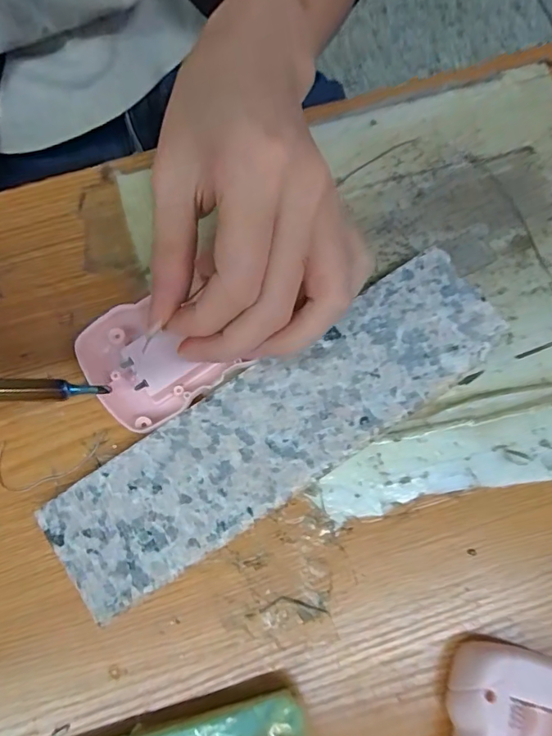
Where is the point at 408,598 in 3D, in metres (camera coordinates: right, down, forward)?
(0.057, 0.101, 0.194)

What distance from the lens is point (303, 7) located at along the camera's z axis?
225mm

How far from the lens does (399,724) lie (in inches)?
6.92

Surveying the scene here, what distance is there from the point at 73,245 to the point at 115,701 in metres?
0.210

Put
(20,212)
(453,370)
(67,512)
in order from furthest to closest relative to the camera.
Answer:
(20,212) > (453,370) > (67,512)

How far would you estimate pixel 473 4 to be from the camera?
4.170ft

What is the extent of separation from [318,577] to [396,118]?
229 mm

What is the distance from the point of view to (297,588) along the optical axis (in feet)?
0.627

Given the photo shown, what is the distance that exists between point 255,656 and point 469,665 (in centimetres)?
8.6

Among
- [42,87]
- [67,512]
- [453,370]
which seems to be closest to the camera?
[67,512]

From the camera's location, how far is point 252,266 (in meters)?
0.162

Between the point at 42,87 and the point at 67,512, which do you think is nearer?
the point at 67,512

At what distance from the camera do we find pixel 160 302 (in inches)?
7.12

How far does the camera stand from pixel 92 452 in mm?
206

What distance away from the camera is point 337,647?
0.606ft

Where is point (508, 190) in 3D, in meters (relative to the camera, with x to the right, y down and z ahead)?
(0.112, -0.083, 0.252)

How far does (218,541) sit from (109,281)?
0.134m

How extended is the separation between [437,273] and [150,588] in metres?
0.182

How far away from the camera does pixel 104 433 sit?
0.209 metres

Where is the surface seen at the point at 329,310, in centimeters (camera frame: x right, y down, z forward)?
(1.9, -1.9, 18.0)

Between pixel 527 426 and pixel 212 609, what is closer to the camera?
pixel 212 609

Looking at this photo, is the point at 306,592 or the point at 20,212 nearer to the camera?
the point at 306,592

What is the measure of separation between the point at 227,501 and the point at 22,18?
0.268 metres
